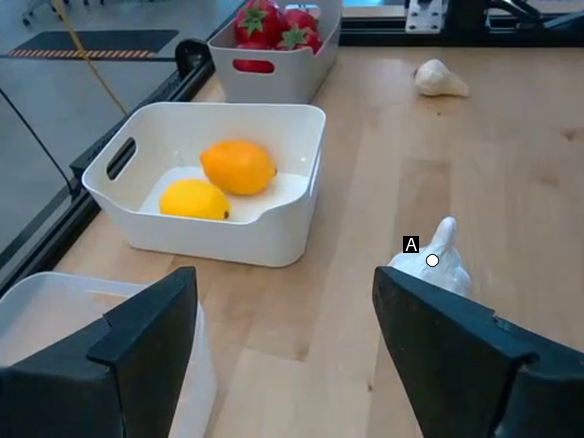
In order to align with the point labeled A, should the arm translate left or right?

right

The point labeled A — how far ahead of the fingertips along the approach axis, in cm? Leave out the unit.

14.9

